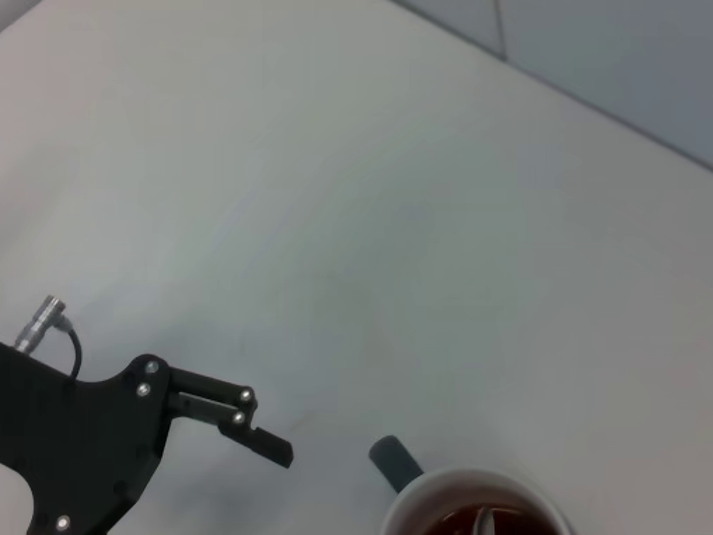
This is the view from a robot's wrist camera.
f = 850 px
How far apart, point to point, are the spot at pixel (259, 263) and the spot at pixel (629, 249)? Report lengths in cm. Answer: About 23 centimetres
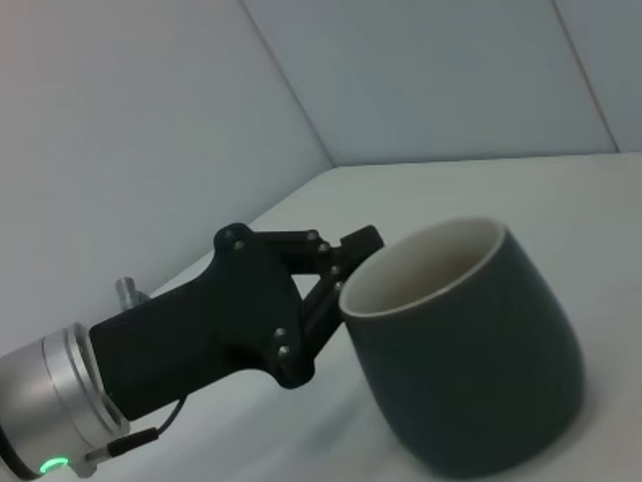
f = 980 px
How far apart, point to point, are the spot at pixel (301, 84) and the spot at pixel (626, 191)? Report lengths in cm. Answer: About 41 centimetres
